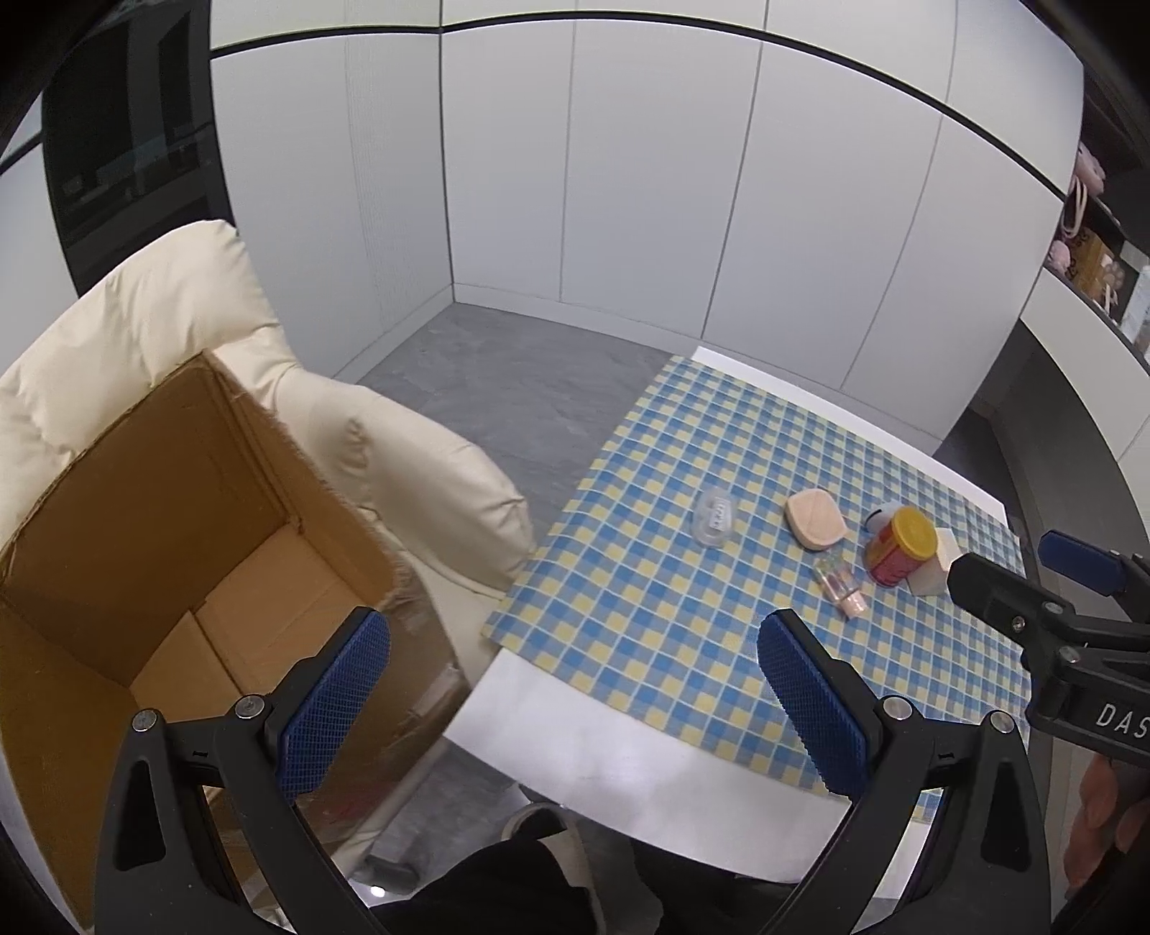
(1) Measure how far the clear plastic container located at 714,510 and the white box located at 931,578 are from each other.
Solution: Straight line: 0.236 metres.
